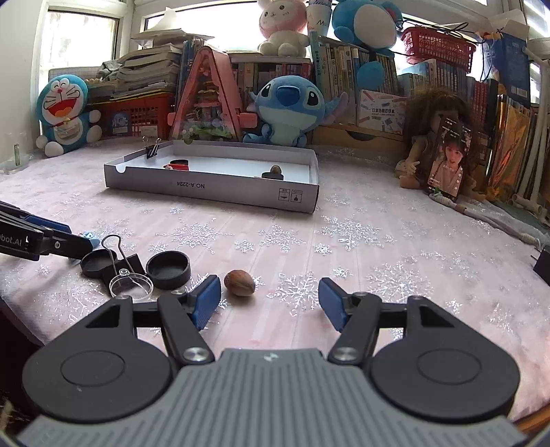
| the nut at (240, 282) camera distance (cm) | 17.0 |
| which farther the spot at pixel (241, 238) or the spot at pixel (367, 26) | spot at pixel (367, 26) |
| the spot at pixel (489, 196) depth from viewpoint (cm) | 48.1 |
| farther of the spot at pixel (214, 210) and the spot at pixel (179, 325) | spot at pixel (214, 210) |
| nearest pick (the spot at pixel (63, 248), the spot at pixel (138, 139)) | spot at pixel (63, 248) |
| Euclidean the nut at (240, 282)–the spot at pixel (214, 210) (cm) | 13.7 |
